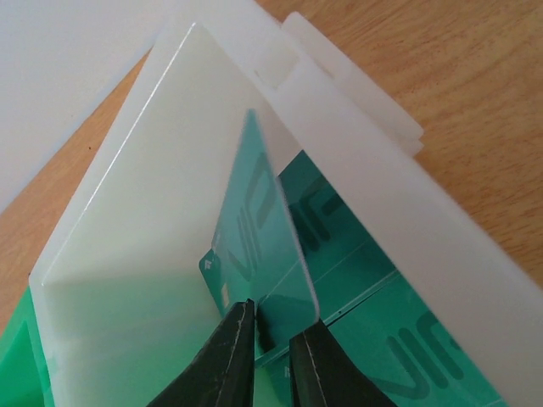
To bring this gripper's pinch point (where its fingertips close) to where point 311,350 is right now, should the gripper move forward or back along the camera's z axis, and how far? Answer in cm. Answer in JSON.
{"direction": "back", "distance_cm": 2.9}

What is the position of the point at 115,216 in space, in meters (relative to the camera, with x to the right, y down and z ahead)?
(-0.049, 0.005, 0.105)

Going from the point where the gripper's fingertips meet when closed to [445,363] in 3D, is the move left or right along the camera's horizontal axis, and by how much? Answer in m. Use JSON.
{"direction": "right", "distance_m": 0.053}

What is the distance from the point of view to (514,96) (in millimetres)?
98

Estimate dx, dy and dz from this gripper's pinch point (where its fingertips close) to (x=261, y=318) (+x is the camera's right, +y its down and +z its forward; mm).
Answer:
(-3, 2, 6)

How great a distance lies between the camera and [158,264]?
138 millimetres

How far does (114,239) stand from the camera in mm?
114

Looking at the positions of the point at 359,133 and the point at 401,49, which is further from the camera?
the point at 401,49

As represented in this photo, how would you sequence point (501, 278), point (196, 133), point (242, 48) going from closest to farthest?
1. point (501, 278)
2. point (242, 48)
3. point (196, 133)

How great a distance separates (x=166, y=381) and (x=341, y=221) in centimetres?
8.3

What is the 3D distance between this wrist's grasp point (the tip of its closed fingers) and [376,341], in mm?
42

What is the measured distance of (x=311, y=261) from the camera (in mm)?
121

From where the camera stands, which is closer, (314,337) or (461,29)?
(314,337)

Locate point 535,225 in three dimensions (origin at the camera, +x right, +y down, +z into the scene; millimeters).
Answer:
(76, 7, 94)

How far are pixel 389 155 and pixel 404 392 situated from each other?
9.7 centimetres

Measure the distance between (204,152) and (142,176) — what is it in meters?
0.02

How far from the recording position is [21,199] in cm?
37.0

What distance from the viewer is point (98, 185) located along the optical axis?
92 millimetres

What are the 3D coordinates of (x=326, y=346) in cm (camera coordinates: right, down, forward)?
(1.1, 2.9, 6.6)

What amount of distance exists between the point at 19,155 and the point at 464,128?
13.90 inches

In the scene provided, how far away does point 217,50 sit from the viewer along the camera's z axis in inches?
2.93

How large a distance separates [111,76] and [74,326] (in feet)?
0.63

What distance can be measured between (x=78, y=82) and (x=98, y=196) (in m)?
0.18

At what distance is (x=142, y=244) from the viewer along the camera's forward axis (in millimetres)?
124

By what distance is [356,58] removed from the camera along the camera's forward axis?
0.13m

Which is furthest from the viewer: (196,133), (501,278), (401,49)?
(401,49)

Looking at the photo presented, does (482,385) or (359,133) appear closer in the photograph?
(359,133)
